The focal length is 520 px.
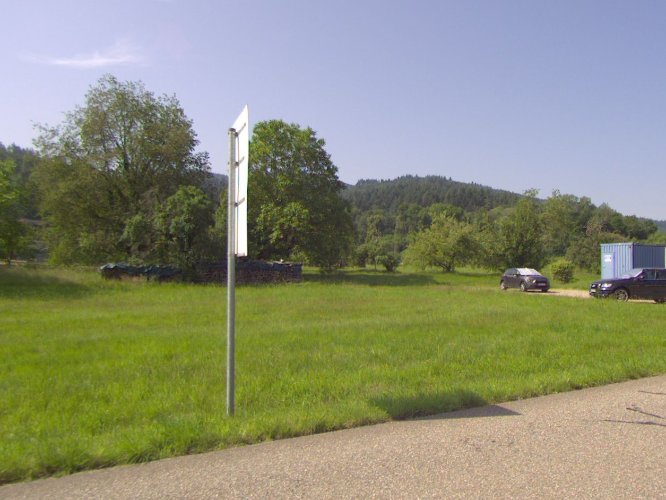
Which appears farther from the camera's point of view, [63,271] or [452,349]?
[63,271]

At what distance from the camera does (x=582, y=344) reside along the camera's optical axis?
1092cm

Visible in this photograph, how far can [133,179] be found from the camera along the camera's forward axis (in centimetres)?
4442

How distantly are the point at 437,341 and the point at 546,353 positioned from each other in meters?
2.24

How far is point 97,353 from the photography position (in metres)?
9.39

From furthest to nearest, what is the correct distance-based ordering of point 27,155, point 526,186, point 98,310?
point 526,186 > point 27,155 > point 98,310

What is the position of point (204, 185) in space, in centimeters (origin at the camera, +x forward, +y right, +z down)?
(4564, -1089, -523)

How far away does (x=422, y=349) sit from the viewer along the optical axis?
9.75 metres

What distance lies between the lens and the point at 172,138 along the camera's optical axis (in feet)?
133

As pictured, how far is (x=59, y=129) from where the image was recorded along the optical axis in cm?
4004

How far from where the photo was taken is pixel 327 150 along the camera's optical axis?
41.8 metres

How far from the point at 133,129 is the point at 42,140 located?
658cm

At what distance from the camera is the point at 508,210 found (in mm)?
57119

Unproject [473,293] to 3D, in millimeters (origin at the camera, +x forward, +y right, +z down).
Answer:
(25265, 6907, 2051)

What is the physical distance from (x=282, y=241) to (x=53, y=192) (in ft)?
55.3

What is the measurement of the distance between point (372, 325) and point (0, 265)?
30.1 metres

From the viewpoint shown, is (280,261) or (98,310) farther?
(280,261)

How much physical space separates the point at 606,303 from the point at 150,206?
28.7m

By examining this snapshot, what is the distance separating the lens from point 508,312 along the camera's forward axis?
51.8ft

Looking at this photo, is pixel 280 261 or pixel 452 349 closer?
pixel 452 349

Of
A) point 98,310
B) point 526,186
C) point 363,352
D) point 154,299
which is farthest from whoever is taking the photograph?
point 526,186

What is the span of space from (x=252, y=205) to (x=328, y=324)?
29391mm

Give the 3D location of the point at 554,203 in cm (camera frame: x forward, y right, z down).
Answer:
(5584, 2436, -488)
